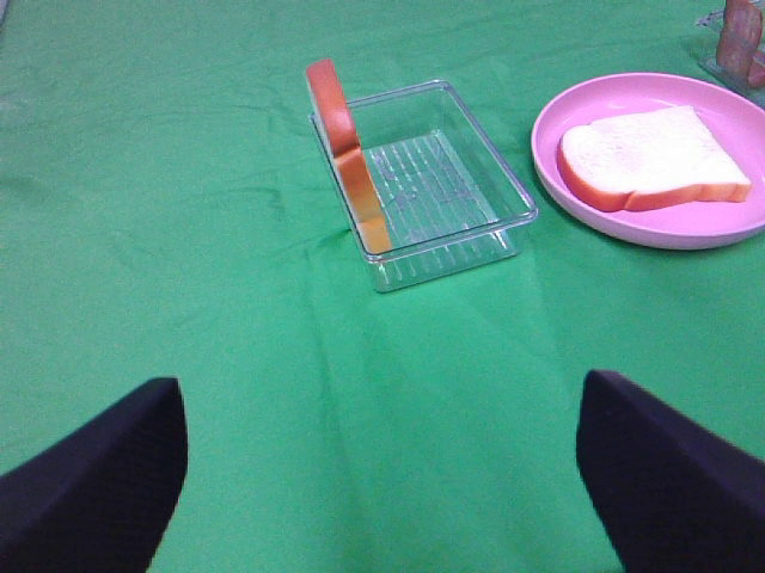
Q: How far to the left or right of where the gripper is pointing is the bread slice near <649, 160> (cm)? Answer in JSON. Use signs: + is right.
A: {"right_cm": 22.9}
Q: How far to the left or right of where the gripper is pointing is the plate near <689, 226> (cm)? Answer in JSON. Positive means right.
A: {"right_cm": 24.8}
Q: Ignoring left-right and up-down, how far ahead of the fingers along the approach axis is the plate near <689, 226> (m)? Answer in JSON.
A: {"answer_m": 0.341}
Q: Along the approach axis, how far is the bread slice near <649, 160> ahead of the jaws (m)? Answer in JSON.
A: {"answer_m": 0.386}
